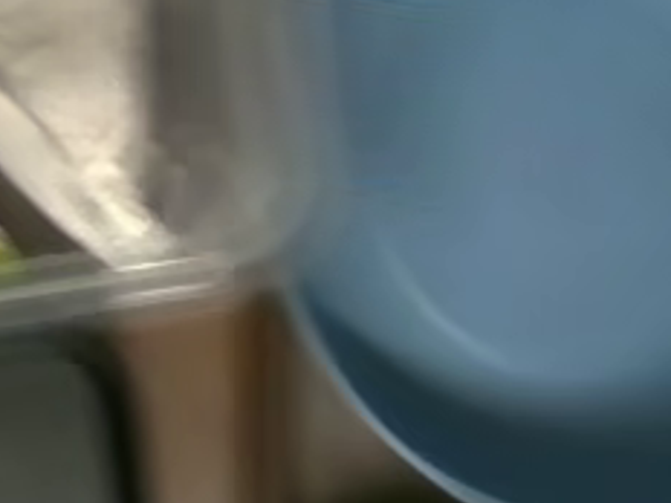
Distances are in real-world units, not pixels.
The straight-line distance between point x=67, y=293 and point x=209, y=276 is 4.0cm.
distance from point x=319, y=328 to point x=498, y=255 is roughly 7.0cm
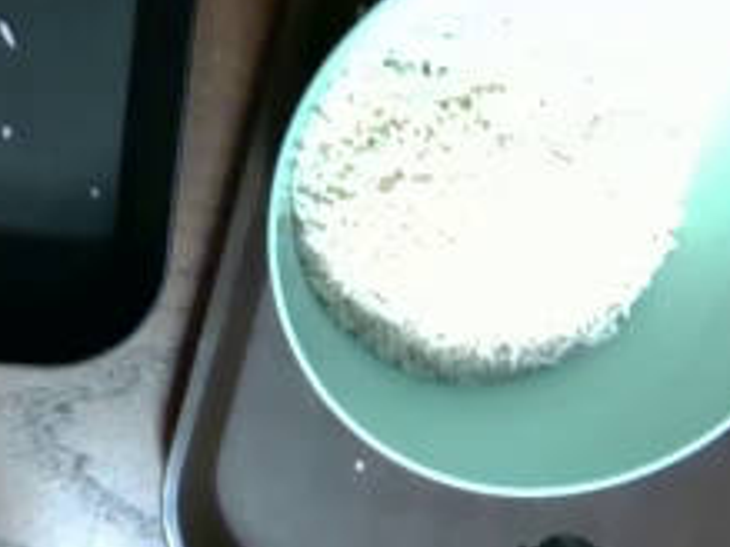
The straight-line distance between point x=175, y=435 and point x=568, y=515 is 10.7cm.
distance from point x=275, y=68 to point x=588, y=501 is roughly 14.3cm
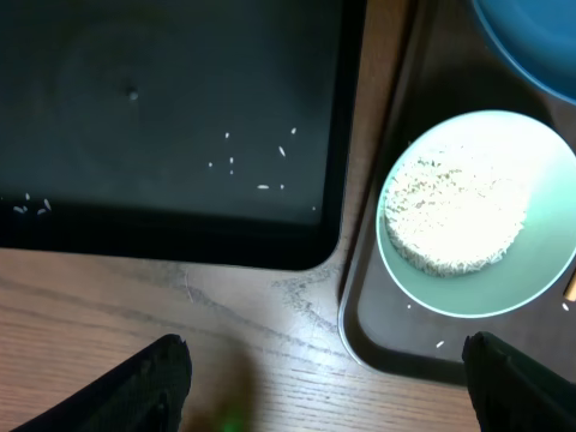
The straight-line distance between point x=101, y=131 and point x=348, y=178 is 15.9cm.
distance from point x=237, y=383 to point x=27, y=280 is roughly 16.6cm
